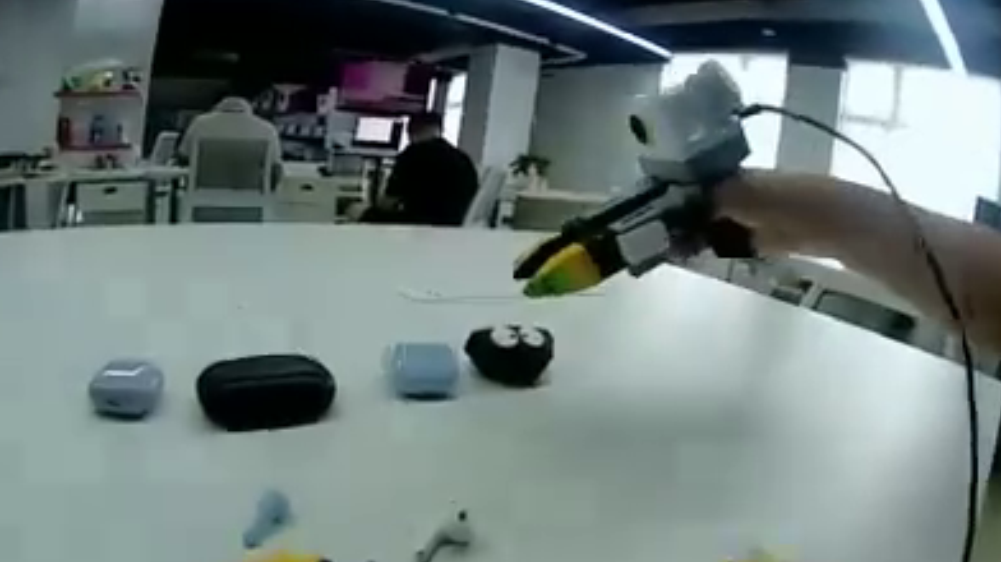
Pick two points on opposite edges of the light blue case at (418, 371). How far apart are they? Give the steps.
Actual size ≈ 5.2 cm
Endpoints: (386, 371), (460, 371)
Size in pixels = 460 − 386 = 74 px
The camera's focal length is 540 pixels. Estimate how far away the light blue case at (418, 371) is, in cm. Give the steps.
Distance = focal length × actual size / size in pixels = 540 × 5.2 / 74 = 37.9 cm
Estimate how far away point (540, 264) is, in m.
0.361
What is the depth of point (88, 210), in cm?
200.5
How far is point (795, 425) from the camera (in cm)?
40.4
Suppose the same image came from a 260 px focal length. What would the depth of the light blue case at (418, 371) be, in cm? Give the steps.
Distance = focal length × actual size / size in pixels = 260 × 5.2 / 74 = 18.3 cm
